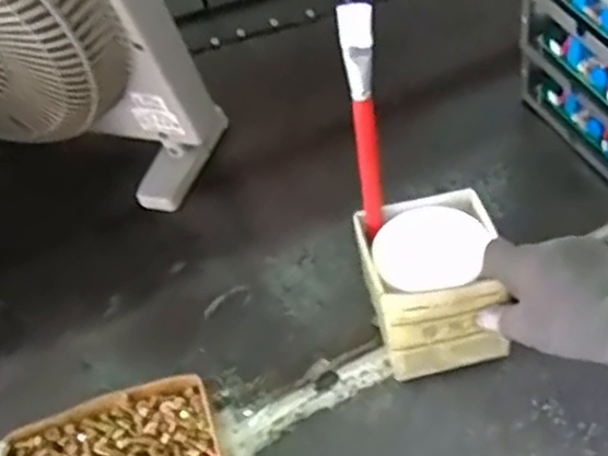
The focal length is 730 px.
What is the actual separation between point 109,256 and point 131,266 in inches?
1.21

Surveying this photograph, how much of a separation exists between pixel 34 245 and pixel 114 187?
102 mm

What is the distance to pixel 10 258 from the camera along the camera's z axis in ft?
2.75

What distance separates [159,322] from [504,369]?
33.7 cm

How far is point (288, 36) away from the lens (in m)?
1.07

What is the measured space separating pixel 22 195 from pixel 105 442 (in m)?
0.36

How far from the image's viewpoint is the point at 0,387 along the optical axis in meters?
0.73

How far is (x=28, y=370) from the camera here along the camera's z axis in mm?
736

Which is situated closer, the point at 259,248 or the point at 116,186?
the point at 259,248

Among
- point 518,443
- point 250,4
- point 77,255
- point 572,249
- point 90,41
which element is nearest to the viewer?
point 572,249

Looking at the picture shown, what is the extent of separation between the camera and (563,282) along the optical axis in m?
0.51

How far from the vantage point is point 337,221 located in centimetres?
78.0

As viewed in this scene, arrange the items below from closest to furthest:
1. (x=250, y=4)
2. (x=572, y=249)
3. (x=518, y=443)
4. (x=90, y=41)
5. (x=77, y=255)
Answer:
(x=572, y=249) < (x=518, y=443) < (x=90, y=41) < (x=77, y=255) < (x=250, y=4)

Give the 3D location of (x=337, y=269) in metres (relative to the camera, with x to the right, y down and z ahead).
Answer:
(0.035, 0.042, 0.739)

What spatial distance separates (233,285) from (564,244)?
345 mm

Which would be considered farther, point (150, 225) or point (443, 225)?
point (150, 225)

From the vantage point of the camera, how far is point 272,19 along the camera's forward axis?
41.95 inches

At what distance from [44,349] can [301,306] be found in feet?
0.81

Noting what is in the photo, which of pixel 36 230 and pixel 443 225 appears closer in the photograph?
pixel 443 225

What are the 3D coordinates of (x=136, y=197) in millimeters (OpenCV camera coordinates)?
(-178, -31, 851)

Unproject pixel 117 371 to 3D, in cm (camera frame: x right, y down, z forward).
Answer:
(-16.9, 13.5, 71.6)

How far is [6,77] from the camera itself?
740mm

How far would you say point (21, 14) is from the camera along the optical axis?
0.66m
